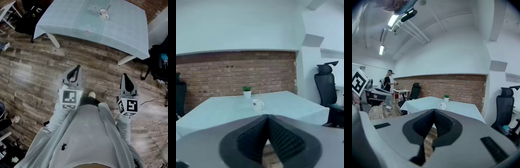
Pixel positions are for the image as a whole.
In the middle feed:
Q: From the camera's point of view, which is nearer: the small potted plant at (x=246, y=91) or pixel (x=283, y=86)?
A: The small potted plant at (x=246, y=91)
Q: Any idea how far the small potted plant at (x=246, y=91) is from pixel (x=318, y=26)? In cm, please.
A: Approx. 154.4 cm
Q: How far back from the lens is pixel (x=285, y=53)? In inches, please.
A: Approx. 52.4 in
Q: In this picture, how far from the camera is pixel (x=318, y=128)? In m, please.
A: Approx. 0.065 m
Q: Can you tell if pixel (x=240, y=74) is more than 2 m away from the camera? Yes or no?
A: No
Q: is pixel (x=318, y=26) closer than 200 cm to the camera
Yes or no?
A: Yes
